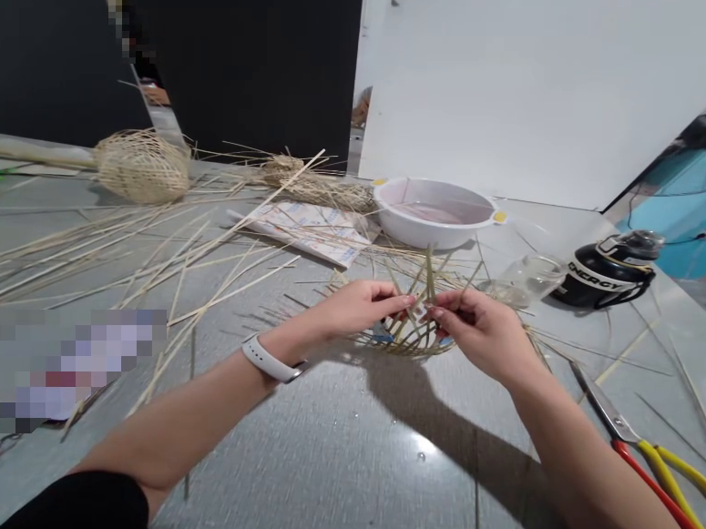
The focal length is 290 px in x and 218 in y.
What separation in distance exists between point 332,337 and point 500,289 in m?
0.40

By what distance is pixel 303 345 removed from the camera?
24.6 cm

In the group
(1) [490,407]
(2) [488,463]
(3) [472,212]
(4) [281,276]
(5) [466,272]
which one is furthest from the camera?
(3) [472,212]

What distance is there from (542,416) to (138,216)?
817 mm

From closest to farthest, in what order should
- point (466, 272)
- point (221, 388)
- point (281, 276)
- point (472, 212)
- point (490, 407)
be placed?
point (221, 388) → point (490, 407) → point (281, 276) → point (466, 272) → point (472, 212)

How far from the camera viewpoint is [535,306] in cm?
50.8

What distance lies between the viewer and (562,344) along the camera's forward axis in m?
0.44

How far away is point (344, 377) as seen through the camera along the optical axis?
1.190 ft

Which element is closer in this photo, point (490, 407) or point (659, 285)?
point (490, 407)

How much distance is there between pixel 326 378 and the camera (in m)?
0.36

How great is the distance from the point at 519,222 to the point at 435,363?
693mm

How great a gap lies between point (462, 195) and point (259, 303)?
0.55 metres

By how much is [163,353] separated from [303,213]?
466 millimetres

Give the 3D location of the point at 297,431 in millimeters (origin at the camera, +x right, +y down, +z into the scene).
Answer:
(-60, 243, 308)

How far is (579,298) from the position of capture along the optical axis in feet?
1.68

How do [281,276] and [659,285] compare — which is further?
[659,285]

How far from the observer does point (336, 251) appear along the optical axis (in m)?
0.58

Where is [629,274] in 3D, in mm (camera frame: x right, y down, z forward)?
(447, 20, 435)

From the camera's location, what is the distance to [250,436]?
0.30 m

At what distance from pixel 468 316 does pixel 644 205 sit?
243.0cm

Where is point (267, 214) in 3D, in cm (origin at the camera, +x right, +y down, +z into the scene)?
(-19.5, -15.1, 67.8)

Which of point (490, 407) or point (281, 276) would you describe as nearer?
point (490, 407)

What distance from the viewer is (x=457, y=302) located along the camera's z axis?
0.937 ft
